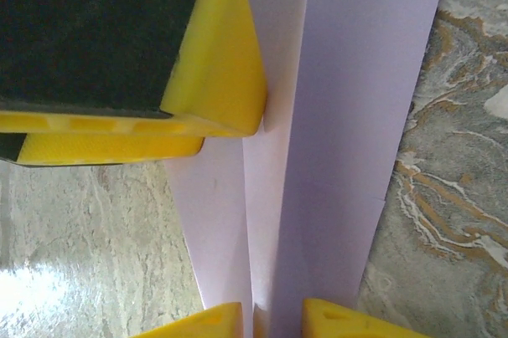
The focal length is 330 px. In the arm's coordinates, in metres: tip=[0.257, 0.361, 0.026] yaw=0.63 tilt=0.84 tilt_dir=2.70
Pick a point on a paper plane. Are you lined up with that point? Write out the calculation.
Paper plane: at (335, 159)
Going straight down, the gripper lands at: (279, 315)
Gap right in the picture: about 0.021 m
Gap up in the picture: about 0.044 m
Picture right, in the arm's axes = (cos(yaw), sin(yaw)) = (cos(0.63), sin(0.63)) = (0.808, 0.589)
Picture up, in the arm's axes = (-sin(yaw), cos(yaw)) = (-0.589, 0.808)
Move = gap right * picture right + gap up * picture up = 0.021 * (0.808, 0.589) + 0.044 * (-0.589, 0.808) = (-0.009, 0.048) m
Goal = tip + move = (0.257, 0.361) + (-0.009, 0.048) = (0.248, 0.409) m
Length of the move = sqrt((-0.009)^2 + 0.048^2) = 0.049 m
Lined up (within 0.02 m)? 0.049 >= 0.02, so no
